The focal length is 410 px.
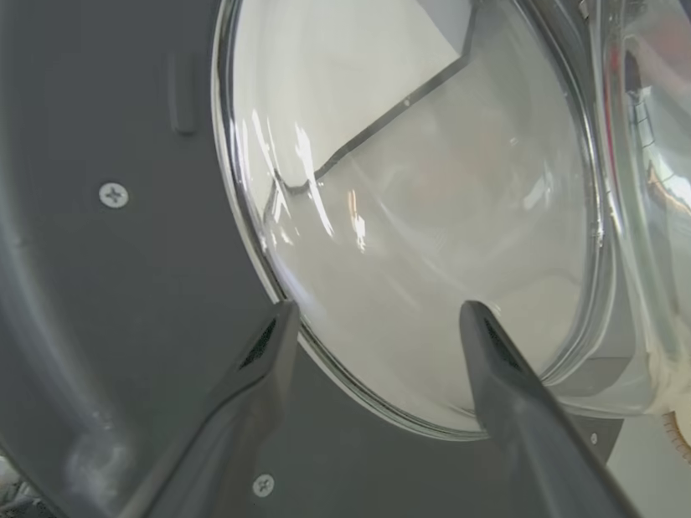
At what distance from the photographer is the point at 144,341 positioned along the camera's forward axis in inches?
4.69

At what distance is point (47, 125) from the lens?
108mm

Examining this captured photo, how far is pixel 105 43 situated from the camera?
11.1 cm

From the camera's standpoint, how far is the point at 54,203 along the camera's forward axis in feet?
0.366

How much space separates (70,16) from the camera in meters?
0.106
